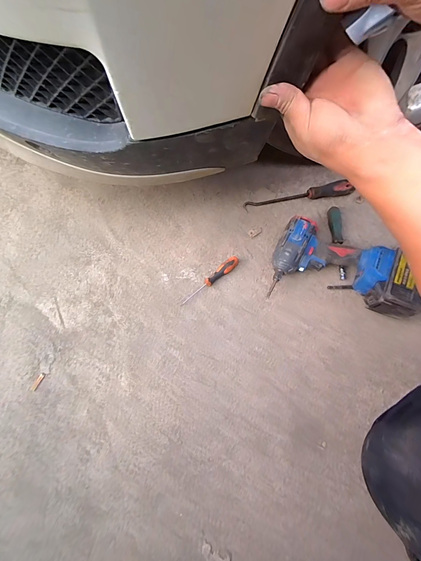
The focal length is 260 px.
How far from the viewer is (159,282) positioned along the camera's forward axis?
57.0cm

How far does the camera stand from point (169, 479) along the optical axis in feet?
1.470

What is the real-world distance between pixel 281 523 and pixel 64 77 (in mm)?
685

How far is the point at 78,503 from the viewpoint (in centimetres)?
40.9

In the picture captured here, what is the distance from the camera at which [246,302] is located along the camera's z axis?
1.845 feet

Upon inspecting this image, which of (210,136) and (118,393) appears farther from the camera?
(118,393)

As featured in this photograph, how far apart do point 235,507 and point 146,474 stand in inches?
6.28

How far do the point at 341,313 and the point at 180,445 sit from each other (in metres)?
0.406

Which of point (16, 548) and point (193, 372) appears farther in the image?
point (193, 372)

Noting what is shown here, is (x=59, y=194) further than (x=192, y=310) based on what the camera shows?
Yes

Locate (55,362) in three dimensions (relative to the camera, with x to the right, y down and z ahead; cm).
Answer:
(-29.8, 15.8, 50.8)

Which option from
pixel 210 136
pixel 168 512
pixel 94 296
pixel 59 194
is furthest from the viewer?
pixel 59 194

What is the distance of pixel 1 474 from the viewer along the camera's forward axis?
1.416ft

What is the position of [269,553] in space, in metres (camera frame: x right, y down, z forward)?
(0.095, 0.435, 0.419)

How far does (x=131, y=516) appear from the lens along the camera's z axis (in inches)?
15.88

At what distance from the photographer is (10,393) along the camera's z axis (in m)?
0.483

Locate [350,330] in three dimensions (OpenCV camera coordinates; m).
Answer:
(0.287, 0.104, 0.539)

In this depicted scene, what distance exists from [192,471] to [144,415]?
12.6 centimetres

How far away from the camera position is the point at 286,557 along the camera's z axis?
41.5 centimetres

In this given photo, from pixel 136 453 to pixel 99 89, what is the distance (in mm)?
535

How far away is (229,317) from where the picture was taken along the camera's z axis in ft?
1.822

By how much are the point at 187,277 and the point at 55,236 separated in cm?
31.0

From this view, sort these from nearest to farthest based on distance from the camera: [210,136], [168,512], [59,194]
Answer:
[210,136], [168,512], [59,194]
